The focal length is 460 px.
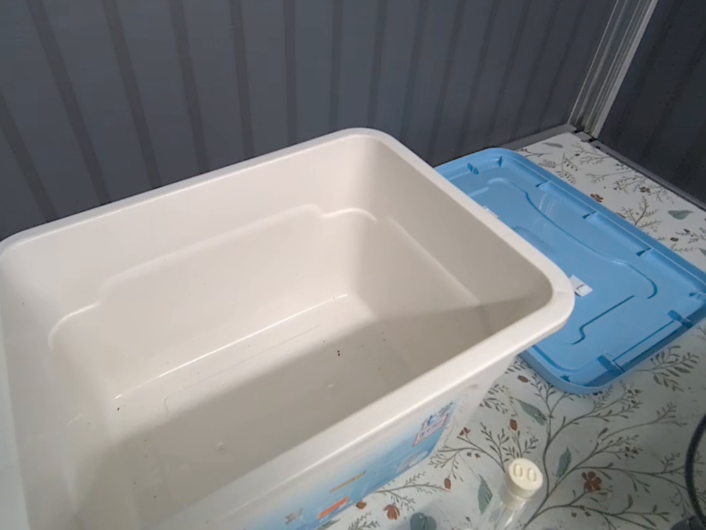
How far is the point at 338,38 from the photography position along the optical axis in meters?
0.53

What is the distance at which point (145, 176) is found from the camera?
0.49 m

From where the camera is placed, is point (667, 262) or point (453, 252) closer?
point (453, 252)

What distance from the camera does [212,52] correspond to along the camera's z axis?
459 mm

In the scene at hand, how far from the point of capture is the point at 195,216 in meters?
0.36

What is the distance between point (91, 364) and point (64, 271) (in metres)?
0.09

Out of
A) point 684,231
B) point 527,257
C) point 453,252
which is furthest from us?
point 684,231

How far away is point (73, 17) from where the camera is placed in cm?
37.8

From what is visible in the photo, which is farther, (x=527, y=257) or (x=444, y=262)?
(x=444, y=262)

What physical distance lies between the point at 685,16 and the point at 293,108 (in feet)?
1.83

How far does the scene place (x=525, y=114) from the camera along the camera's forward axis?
78.3 centimetres

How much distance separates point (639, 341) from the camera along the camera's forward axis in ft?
1.62

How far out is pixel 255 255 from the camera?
16.33 inches

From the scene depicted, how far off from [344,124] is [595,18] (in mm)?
420

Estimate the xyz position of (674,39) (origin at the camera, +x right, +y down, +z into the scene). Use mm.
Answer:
(442, -291, 720)

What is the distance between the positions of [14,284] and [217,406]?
190mm

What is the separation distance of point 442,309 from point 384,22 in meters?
0.33

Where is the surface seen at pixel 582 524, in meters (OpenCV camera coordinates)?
(0.175, 0.188, 0.368)

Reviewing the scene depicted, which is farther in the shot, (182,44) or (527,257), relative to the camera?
(182,44)

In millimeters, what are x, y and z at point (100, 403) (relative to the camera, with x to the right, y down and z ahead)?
(-225, 115, 381)

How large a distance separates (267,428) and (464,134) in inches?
20.59

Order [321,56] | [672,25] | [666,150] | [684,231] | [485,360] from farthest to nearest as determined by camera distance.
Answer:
[666,150] > [672,25] > [684,231] > [321,56] > [485,360]

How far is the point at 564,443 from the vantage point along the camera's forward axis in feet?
1.36
